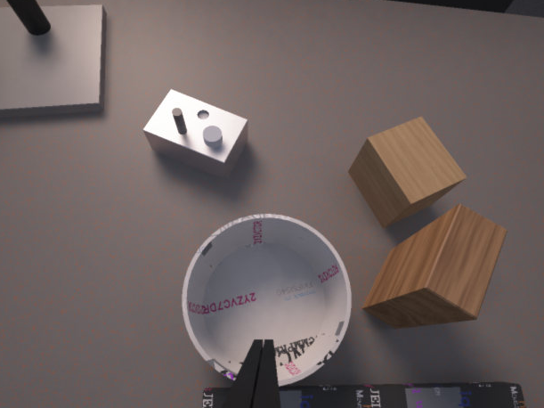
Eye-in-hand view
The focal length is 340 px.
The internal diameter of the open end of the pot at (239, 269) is 4 inches.
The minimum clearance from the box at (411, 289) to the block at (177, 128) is 6 inches.
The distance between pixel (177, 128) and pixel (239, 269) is 5 inches.
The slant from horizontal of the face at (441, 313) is 90 degrees.
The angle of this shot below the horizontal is 67 degrees.
